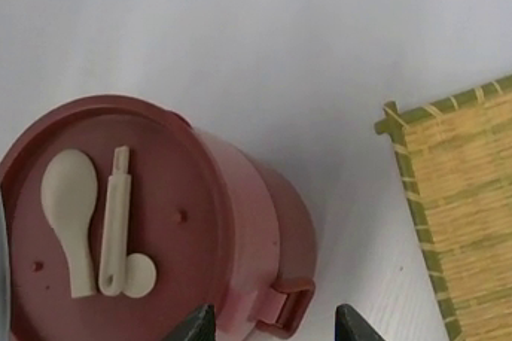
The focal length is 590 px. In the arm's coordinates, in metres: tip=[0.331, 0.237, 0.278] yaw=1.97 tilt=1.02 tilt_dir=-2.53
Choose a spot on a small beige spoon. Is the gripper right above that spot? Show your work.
Small beige spoon: at (69, 183)
Spot straight below the gripper: (400, 305)
Error right in the image ≈ -0.143 m
Error up in the image ≈ 0.060 m
Image right, in the arm's axes = (cos(yaw), sin(yaw)) = (cos(1.97), sin(1.97)) = (-0.389, 0.921)
Image up, in the arm's axes = (-sin(yaw), cos(yaw)) = (-0.921, -0.389)
Move = error right × image right + error up × image up = -0.143 × (-0.389, 0.921) + 0.060 × (-0.921, -0.389) = (0.000, -0.155) m
New position = tip + move = (0.331, 0.237) + (0.000, -0.155) = (0.331, 0.082) m
Length of the move = √(0.000² + (-0.155)²) = 0.155 m
Lined up (within 0.02 m)? 0.155 ≥ 0.02, so no
